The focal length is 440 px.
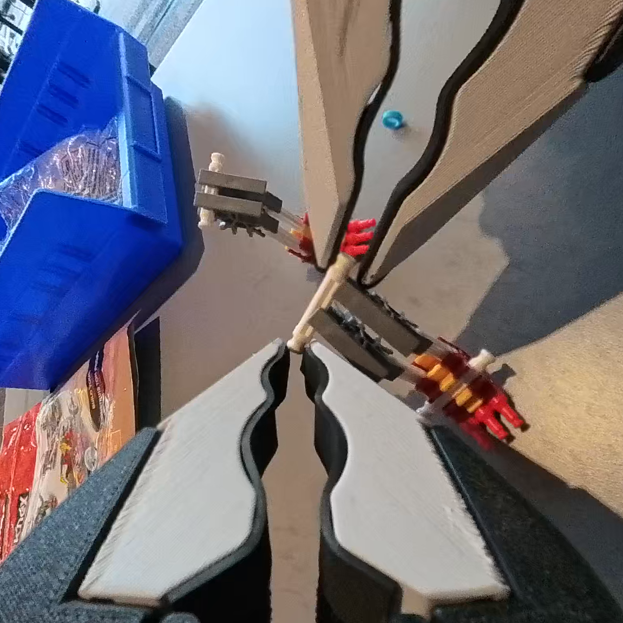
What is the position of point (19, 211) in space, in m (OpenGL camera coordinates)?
(-0.277, 0.087, -0.432)

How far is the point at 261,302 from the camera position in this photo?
0.870 feet

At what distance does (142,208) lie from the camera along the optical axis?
30.1cm

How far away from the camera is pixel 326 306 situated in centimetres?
13.3

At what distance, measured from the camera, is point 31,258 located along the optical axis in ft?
0.989

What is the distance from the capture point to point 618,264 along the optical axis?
150 mm

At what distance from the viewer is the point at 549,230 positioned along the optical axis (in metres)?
0.169

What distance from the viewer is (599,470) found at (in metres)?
0.132

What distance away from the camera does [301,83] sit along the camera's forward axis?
11.1cm

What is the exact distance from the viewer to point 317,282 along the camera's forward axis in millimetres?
239

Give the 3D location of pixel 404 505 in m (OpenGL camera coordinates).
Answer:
(0.016, -0.035, -0.072)

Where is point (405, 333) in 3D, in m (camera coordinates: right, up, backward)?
(0.028, -0.009, -0.132)
